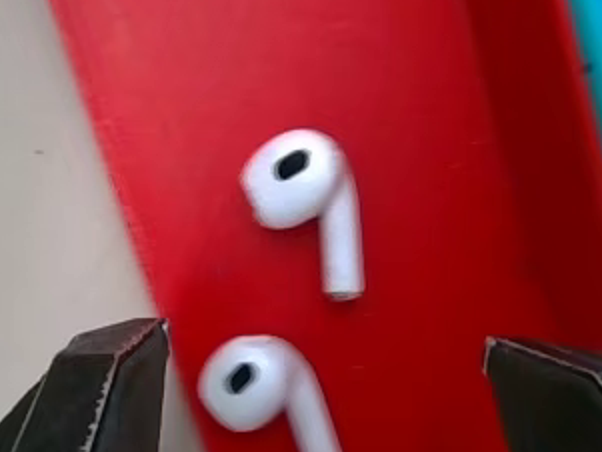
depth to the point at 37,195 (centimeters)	13
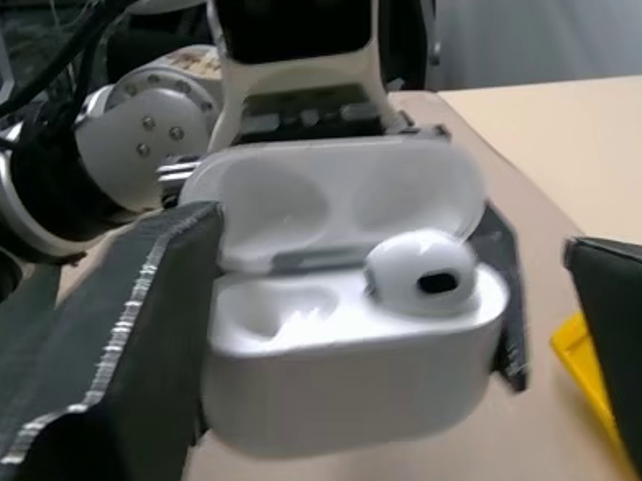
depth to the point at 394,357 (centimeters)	10
